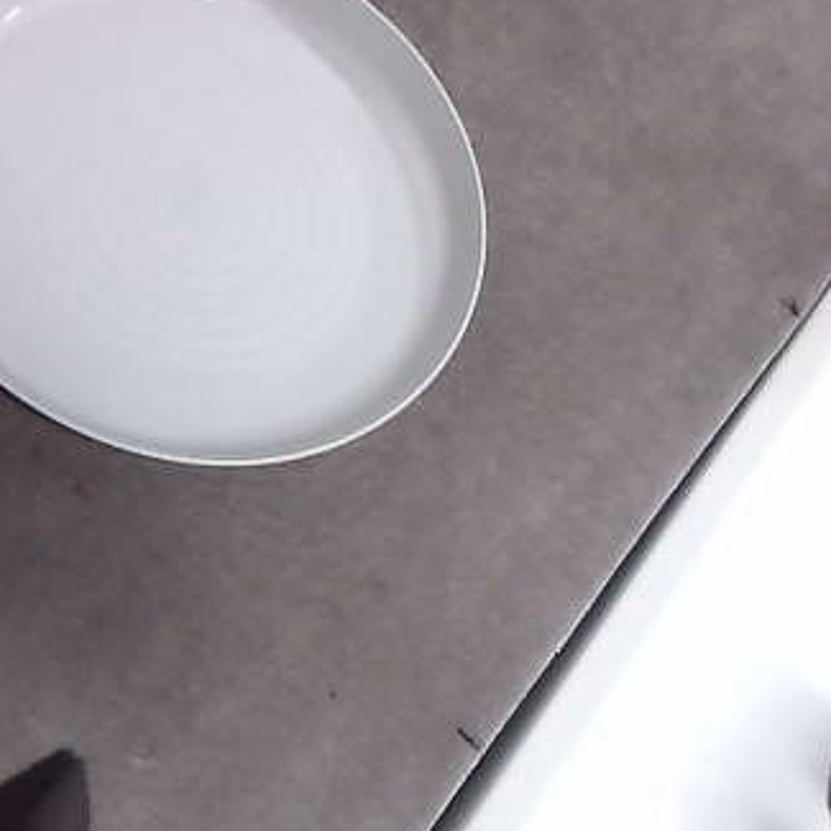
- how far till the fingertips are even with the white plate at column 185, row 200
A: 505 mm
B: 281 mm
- B
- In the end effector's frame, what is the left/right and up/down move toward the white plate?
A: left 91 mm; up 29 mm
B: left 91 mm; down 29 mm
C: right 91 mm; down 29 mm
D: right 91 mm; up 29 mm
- A
